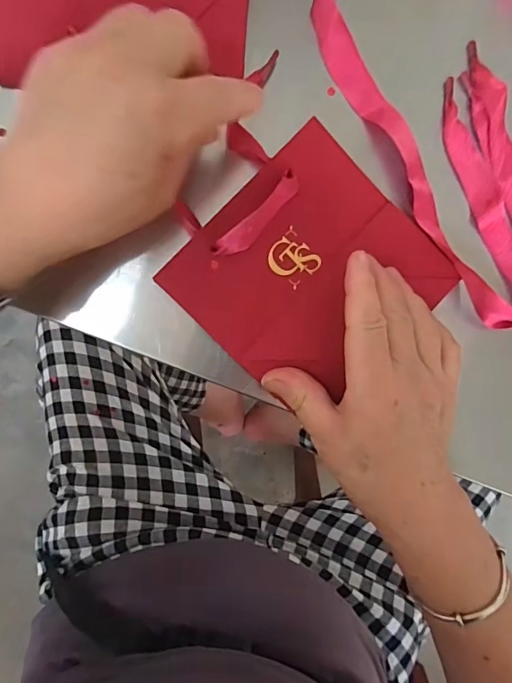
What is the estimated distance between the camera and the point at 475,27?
1.047ft

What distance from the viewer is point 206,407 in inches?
30.83

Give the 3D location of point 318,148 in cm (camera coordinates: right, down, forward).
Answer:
(3.9, -11.8, 27.1)

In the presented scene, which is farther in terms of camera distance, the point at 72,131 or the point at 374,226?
the point at 374,226

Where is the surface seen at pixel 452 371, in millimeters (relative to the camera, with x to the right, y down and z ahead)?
(117, 18, 262)

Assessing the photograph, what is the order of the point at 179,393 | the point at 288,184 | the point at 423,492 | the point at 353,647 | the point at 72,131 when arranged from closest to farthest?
1. the point at 72,131
2. the point at 423,492
3. the point at 288,184
4. the point at 353,647
5. the point at 179,393

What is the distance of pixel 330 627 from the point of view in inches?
13.96

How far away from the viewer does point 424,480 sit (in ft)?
0.780

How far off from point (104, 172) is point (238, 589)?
12.89 inches

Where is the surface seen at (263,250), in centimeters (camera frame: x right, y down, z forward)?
(0.5, -5.6, 27.0)

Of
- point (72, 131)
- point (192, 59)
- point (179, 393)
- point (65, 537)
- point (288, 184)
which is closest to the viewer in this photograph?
point (72, 131)

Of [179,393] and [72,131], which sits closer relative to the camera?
[72,131]

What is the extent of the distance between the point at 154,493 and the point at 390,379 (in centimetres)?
31.6

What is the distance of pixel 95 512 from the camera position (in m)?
0.436

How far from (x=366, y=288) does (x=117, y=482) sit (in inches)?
13.28

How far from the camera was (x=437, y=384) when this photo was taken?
0.821ft

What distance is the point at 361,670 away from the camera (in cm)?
35.0

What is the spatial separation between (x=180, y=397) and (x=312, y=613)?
361 millimetres

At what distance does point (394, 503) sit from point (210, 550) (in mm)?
209

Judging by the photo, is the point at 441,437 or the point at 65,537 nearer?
the point at 441,437

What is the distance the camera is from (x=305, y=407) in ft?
0.847

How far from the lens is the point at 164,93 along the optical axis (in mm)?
184

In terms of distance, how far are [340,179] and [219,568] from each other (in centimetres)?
31.9
